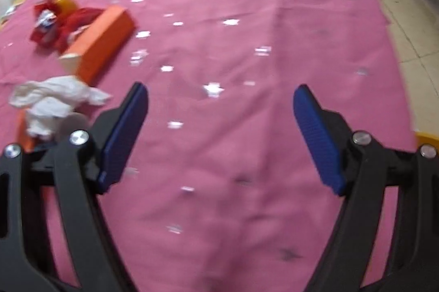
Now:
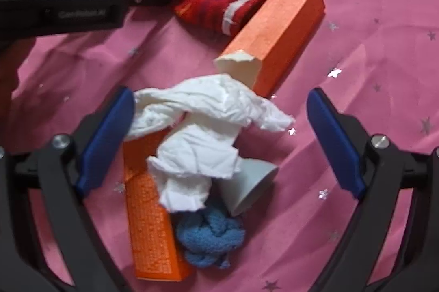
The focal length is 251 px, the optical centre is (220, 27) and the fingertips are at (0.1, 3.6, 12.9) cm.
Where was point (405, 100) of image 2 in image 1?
[191, 73]
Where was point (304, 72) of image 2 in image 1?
[118, 68]
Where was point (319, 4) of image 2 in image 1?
[129, 21]
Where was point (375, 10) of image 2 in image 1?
[183, 15]
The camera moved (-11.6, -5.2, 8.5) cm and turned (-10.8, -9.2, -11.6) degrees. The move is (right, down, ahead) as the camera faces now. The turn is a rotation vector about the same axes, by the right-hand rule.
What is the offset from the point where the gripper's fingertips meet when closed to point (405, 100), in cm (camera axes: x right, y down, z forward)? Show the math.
Same point in image 1: (191, 73)
Lens distortion: too large to triangulate
Estimated depth ≈ 12.8 cm
Right of the camera ≈ 12.3 cm
Down from the camera ≈ 4.8 cm
Offset = (right, down, depth) - fingertips = (12.3, 4.8, 12.8) - (0.1, 3.6, 12.9) = (12.2, 1.2, -0.1) cm
Would the fingertips close on that exact spot? no
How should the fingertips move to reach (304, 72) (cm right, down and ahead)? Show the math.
Same point in image 1: (118, 68)
Lens distortion: too large to triangulate
Estimated depth ≈ 15.4 cm
Right of the camera ≈ 5.4 cm
Down from the camera ≈ 2.9 cm
Offset = (right, down, depth) - fingertips = (5.4, 2.9, 15.4) - (0.1, 3.6, 12.9) = (5.3, -0.7, 2.5) cm
Would the fingertips close on that exact spot? no
